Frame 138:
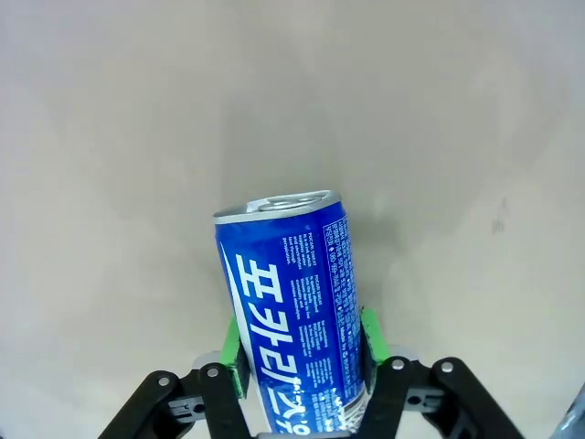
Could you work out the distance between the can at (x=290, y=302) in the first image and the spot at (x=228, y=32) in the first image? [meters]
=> 0.13 m
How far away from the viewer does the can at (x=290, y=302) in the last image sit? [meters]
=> 0.10 m
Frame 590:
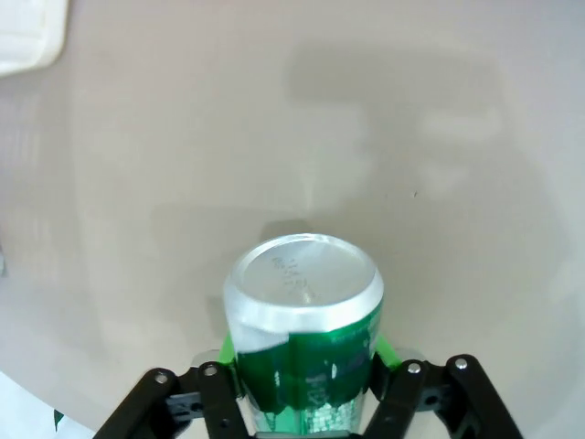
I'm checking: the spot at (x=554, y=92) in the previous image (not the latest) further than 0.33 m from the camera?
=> no
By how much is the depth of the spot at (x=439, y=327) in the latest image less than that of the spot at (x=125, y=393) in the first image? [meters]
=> 0.05 m
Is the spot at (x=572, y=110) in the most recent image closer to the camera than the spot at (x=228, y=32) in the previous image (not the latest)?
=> yes
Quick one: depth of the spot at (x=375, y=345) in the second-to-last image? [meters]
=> 0.11 m
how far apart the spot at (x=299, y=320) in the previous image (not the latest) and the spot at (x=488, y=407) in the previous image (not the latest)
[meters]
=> 0.07 m
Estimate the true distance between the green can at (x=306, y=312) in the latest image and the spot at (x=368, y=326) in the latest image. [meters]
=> 0.02 m
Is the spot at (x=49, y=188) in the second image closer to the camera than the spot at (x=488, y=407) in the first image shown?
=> no
